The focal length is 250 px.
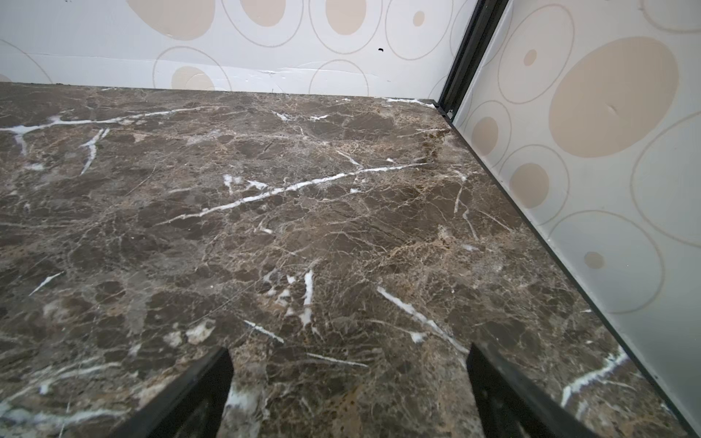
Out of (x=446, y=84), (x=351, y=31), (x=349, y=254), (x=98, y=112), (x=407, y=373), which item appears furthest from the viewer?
(x=446, y=84)

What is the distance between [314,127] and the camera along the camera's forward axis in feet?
1.045

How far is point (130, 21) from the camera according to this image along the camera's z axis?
0.312m

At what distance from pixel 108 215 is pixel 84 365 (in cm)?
11.1

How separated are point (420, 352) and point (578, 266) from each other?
243 mm

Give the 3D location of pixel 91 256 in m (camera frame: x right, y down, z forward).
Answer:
(-0.187, 0.026, 0.178)

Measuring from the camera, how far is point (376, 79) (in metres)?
0.418

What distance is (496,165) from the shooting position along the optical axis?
1.253ft

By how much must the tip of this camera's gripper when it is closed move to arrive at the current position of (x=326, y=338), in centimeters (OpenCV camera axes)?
(-1.6, 2.5, 7.0)

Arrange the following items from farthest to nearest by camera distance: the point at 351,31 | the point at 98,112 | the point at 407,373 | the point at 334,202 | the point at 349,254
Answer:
the point at 351,31 > the point at 98,112 > the point at 334,202 > the point at 349,254 > the point at 407,373

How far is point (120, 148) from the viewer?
24.8 centimetres

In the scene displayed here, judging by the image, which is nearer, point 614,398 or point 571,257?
point 614,398

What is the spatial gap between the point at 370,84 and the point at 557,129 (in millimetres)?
274

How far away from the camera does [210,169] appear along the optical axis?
24.7 cm

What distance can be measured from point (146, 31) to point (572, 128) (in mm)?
540

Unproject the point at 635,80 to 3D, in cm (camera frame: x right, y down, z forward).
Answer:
(26.7, -11.9, 22.8)

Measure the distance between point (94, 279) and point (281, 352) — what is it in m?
0.139

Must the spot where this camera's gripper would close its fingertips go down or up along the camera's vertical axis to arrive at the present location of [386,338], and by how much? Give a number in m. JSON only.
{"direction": "down", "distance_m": 0.027}

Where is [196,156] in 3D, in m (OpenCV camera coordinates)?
(-0.159, -0.060, 0.256)

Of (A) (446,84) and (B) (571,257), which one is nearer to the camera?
(B) (571,257)

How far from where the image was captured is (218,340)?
0.156 metres

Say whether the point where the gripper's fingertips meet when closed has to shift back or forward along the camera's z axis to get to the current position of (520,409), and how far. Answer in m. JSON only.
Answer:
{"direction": "back", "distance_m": 0.027}

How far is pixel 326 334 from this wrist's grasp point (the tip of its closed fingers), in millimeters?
77

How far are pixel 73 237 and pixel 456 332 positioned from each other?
29.3cm

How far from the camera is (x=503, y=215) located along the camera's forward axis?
262mm

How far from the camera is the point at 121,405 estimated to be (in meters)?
0.131

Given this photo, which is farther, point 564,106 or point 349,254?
point 564,106
